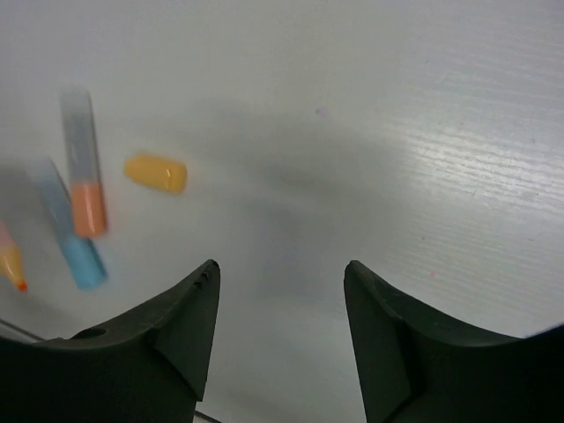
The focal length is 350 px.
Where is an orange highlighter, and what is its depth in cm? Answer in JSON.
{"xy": [86, 198], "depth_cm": 27.4}
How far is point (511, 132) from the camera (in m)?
0.203
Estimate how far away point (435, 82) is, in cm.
20.9
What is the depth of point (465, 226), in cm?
21.6
